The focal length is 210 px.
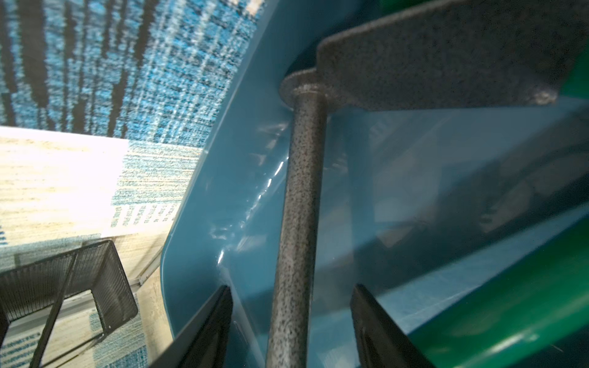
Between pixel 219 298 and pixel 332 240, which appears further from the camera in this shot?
pixel 332 240

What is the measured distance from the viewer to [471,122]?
110 millimetres

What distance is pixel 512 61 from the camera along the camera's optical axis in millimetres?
75

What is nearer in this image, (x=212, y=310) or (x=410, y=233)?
(x=212, y=310)

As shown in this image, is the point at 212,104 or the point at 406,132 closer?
the point at 406,132

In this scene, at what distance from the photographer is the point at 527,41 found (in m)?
0.07

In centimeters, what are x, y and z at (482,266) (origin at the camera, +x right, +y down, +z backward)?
(10.2, 4.2, -11.0)

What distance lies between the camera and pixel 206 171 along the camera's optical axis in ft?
0.53

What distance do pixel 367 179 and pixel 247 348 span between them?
22.9cm

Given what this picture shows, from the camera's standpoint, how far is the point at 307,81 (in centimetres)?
11.9

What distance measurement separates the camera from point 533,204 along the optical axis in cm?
9.8

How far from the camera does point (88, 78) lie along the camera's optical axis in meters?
0.14

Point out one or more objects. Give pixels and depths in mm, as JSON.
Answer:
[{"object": "small hoe", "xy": [299, 207], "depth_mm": 115}]

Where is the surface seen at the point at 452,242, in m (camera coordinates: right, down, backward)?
(0.092, 0.032, -0.118)

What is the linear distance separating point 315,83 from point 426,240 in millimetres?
111

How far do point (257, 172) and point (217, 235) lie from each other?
100 millimetres

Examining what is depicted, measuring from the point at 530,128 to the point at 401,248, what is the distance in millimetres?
85

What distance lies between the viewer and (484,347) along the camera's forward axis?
7.7 centimetres
